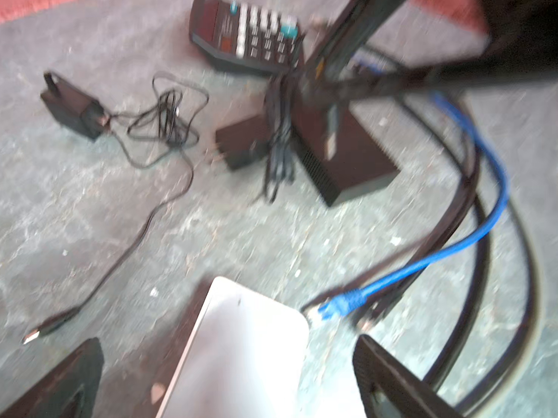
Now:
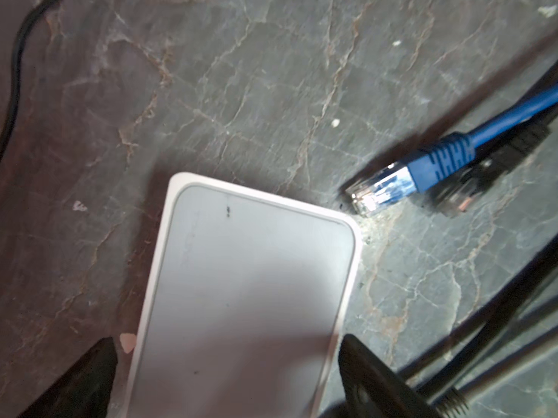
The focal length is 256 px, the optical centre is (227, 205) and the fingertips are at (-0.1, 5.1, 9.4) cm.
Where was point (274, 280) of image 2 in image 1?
[261, 345]
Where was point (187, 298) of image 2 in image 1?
[209, 348]
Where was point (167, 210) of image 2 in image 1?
[209, 293]
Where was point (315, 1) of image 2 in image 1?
[288, 219]
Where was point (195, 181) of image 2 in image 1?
[226, 280]
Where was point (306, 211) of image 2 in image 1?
[282, 307]
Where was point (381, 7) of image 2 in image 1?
[318, 226]
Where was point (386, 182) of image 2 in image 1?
[324, 307]
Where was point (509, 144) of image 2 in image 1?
[384, 297]
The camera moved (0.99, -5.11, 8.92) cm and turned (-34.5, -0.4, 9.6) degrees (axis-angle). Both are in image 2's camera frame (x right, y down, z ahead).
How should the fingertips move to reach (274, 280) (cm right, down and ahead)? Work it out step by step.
Match in image 1: (261, 345)
Lens distortion: small, but non-square pixels can throw off triangulation
Depth ≈ 9.0 cm
Right of the camera ≈ 1.7 cm
Down from the camera ≈ 2.5 cm
Offset = (right, down, depth) - fingertips = (1.7, 2.5, 9.0) - (-0.1, 5.1, 9.4) = (1.8, -2.6, -0.4) cm
Would the fingertips close on that exact spot? no
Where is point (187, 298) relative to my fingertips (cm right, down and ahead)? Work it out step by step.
Match in image 1: (209, 348)
Lens distortion: small
With the camera's turn undone = (209, 348) rotated by (34.5, 0.4, -9.6) degrees = (222, 183)
Disparity in y = 183 - 298 = -115 px
Pixels from centre = 183 - 205 = -22 px
Depth = (focal length × move down - pixels from centre × move ahead) / disparity = (256 × (-5.11) - (-22) × 8.92) / (-115) = (-1308.16 - (-196.24)) / (-115) = -1111.92 / (-115) = 9.7 cm
Right of the camera ≈ -1.5 cm
Down from the camera ≈ 3.3 cm
Offset = (right, down, depth) - fingertips = (-1.5, 3.3, 9.7) - (-0.1, 5.1, 9.4) = (-1.4, -1.8, 0.3) cm
Would the fingertips close on that exact spot? maybe
